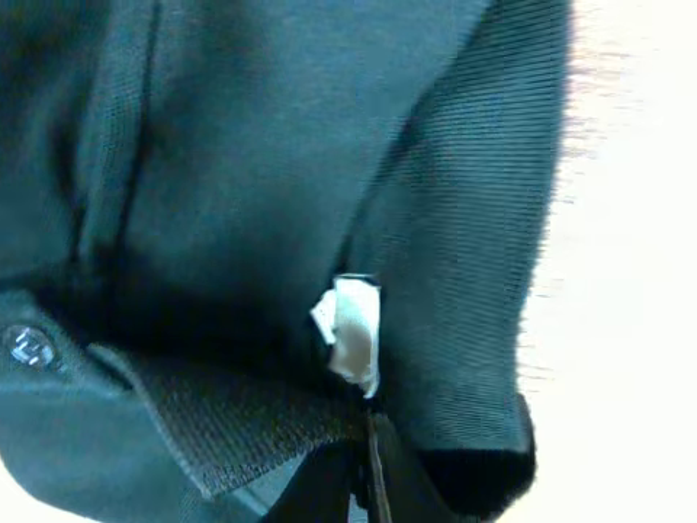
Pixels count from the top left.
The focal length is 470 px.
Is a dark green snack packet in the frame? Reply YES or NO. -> NO
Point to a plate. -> I can't tell, because I don't see any plate.
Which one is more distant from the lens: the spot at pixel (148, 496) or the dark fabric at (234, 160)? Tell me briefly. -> Looks like the spot at pixel (148, 496).
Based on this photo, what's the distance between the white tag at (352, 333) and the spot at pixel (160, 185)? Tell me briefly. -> I'd say 7.1 cm.
